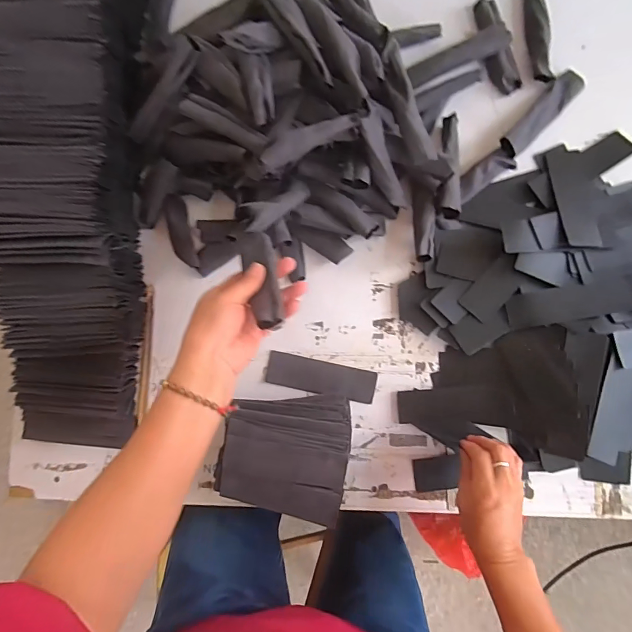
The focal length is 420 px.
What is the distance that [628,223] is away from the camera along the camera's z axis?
55.1 centimetres

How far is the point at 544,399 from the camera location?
1.703ft

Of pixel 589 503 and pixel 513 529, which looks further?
pixel 589 503

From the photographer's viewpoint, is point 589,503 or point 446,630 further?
point 446,630

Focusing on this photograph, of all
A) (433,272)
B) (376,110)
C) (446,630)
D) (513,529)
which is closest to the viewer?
(513,529)

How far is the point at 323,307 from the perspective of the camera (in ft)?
1.969

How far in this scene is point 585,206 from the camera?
0.555 meters

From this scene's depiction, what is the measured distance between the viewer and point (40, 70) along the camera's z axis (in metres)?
0.516

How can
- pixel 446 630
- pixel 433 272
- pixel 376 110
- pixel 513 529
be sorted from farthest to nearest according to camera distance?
pixel 446 630, pixel 433 272, pixel 376 110, pixel 513 529

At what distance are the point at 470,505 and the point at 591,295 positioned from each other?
1.014 ft

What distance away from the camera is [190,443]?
367 millimetres

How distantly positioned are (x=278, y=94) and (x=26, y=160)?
317 millimetres

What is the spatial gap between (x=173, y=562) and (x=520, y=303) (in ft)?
1.912

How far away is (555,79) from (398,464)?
1.898ft

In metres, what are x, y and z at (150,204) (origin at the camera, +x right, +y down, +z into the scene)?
(-0.227, -0.154, 0.598)

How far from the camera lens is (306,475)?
1.660 feet

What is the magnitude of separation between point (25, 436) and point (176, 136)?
18.56 inches

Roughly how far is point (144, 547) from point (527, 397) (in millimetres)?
461

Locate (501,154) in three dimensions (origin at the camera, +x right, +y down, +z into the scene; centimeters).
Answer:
(25.5, -22.0, 57.4)

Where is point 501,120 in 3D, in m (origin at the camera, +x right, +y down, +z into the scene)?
(0.265, -0.278, 0.598)

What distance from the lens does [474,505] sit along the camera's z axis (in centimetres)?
44.3

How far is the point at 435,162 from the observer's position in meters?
0.522

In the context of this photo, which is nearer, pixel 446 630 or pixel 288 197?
pixel 288 197
